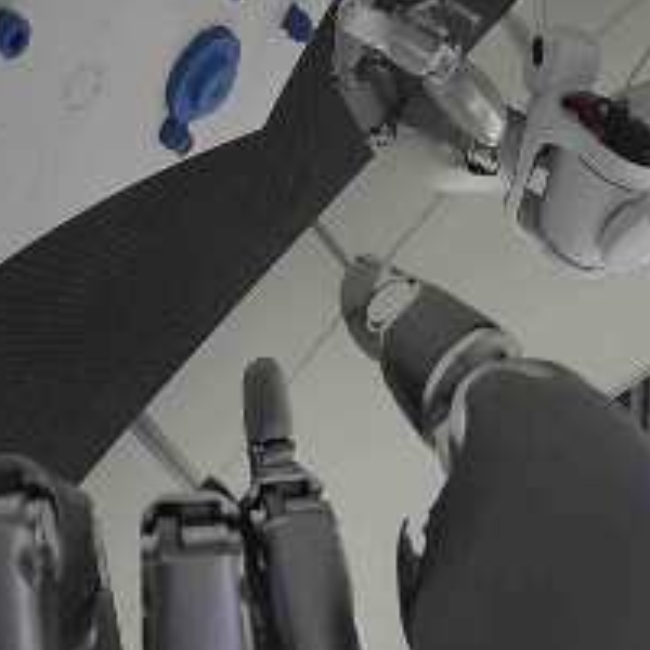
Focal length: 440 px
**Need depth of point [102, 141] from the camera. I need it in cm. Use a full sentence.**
Point [102, 141] appears at a camera distance of 26.5 centimeters.

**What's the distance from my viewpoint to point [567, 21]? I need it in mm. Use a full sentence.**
In camera coordinates, point [567, 21] has a depth of 1176 millimeters.

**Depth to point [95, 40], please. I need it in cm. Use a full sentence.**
Point [95, 40] lies at roughly 20.3 centimeters from the camera.

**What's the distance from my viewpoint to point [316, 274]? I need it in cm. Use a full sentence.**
The distance between the lens and point [316, 274] is 121.4 centimeters.

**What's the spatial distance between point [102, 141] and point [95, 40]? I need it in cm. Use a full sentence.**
The estimated distance from point [95, 40] to point [102, 141] is 7.0 centimeters.

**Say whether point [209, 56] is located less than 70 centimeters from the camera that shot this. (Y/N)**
Y

